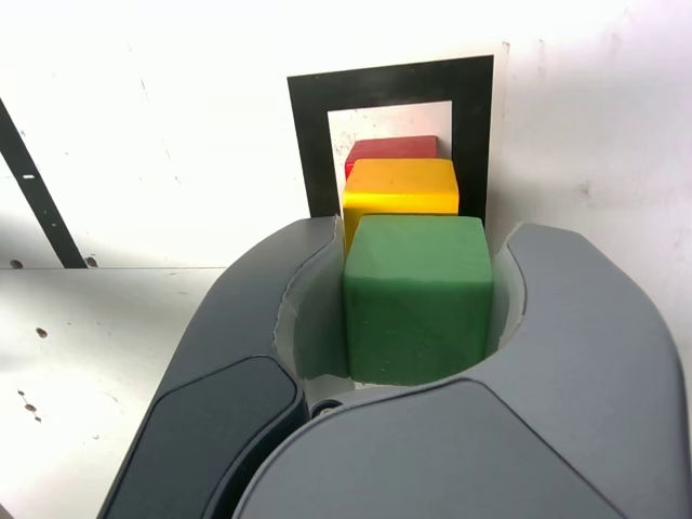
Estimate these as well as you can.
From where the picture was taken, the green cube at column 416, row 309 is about 11.3 cm away.
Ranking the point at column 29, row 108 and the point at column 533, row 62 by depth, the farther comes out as the point at column 29, row 108.
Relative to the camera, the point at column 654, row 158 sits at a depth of 20.0 cm.
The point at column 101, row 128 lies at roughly 23.9 cm from the camera.
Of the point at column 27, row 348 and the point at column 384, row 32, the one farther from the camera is the point at column 27, row 348.
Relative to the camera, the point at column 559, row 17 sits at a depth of 17.8 cm.
